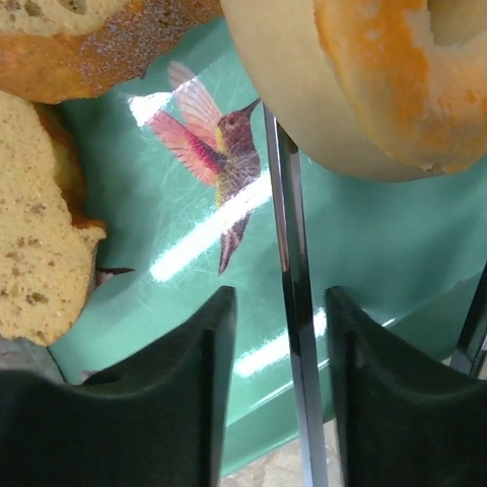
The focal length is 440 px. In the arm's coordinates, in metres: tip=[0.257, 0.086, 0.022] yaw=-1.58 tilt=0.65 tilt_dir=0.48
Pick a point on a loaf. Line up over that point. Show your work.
Loaf: pixel (51, 50)
Where the gripper would land: (288, 287)
Error right in the image ≈ -0.050 m
Error up in the image ≈ 0.076 m
Image right, in the arm's axes = (cos(yaw), sin(yaw)) = (cos(-1.58), sin(-1.58)) = (-0.009, -1.000)
Image up, in the arm's axes = (-sin(yaw), cos(yaw)) = (1.000, -0.009)
Move = error right · image right + error up · image up = -0.050 · (-0.009, -1.000) + 0.076 · (1.000, -0.009) = (0.076, 0.049) m
New position = tip + move = (0.257, 0.086) + (0.076, 0.049) = (0.333, 0.135) m
Length of the move = √(0.076² + 0.049²) = 0.090 m
Already lined up (within 0.02 m)? 0.090 ≥ 0.02, so no
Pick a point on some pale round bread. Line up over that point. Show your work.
Pale round bread: pixel (398, 81)
Where the gripper would land: (288, 287)
Error right in the image ≈ 0.039 m
Error up in the image ≈ 0.065 m
Image right, in the arm's axes = (cos(yaw), sin(yaw)) = (cos(-1.58), sin(-1.58)) = (-0.009, -1.000)
Image up, in the arm's axes = (-sin(yaw), cos(yaw)) = (1.000, -0.009)
Move = error right · image right + error up · image up = 0.039 · (-0.009, -1.000) + 0.065 · (1.000, -0.009) = (0.065, -0.040) m
New position = tip + move = (0.257, 0.086) + (0.065, -0.040) = (0.322, 0.046) m
Length of the move = √(0.065² + (-0.040)²) = 0.076 m
Already lined up (within 0.02 m)? 0.076 ≥ 0.02, so no
